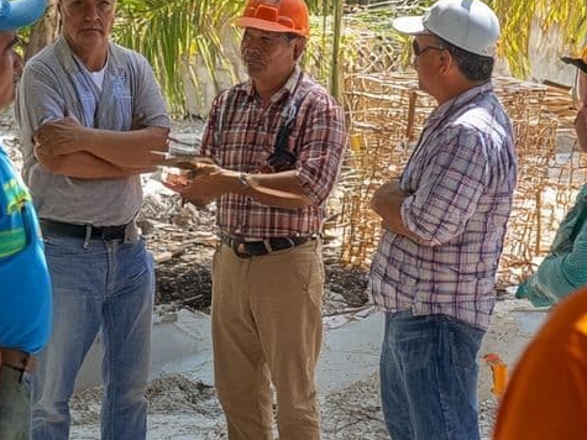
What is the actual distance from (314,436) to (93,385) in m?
2.06

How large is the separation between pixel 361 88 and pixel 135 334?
4.39 m

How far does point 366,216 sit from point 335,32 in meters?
1.52

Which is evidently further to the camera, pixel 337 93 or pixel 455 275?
pixel 337 93

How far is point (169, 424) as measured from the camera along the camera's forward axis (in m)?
6.96

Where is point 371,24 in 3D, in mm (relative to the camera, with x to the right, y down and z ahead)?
(580, -1463, 11072)

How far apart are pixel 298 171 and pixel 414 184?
2.16 feet

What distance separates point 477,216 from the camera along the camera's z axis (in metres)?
4.83

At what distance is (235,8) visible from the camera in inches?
414

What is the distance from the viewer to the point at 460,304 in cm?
480

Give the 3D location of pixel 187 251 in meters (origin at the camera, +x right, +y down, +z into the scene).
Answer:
(-0.73, 0.22, 10.07)

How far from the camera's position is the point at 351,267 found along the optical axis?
9933 millimetres

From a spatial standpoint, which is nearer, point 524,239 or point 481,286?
point 481,286

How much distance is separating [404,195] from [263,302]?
0.86 meters

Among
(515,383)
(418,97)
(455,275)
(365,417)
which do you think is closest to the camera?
(515,383)

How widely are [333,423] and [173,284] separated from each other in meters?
2.29

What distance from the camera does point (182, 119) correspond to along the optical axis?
17.6 m

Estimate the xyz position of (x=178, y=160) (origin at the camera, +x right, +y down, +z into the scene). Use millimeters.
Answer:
(-415, -216, 5321)

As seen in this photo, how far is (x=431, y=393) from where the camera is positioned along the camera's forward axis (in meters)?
4.87

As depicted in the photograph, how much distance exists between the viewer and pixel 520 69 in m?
10.1

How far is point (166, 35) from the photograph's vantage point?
35.6 ft

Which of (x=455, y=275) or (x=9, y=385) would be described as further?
(x=455, y=275)

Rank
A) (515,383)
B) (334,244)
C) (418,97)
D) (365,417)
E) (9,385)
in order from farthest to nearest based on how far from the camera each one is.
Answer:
(334,244) > (418,97) > (365,417) > (9,385) > (515,383)
